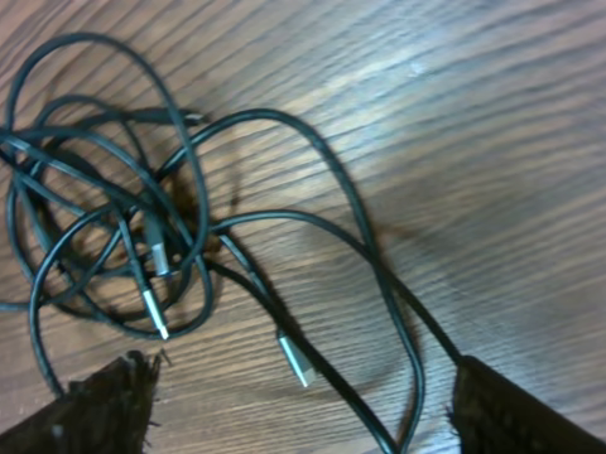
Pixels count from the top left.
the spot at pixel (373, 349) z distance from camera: 19 cm
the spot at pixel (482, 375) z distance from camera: 8 cm
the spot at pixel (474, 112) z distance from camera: 16 cm
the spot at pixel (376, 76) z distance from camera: 17 cm
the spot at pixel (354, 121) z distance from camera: 17 cm
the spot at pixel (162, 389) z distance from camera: 23 cm
